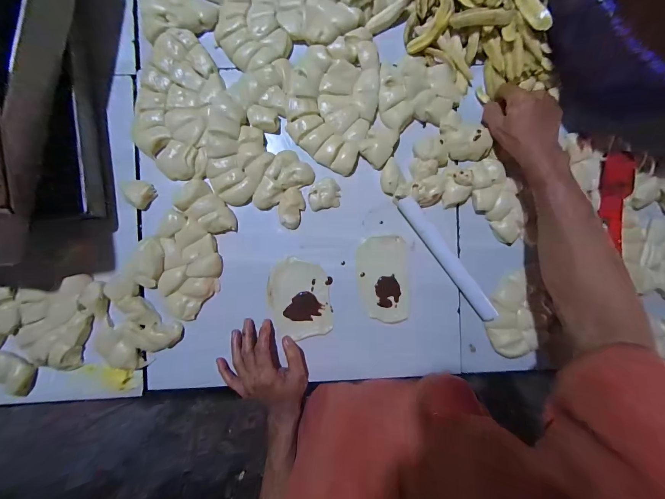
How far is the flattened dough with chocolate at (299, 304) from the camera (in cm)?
44.2
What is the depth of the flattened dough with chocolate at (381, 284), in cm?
44.7
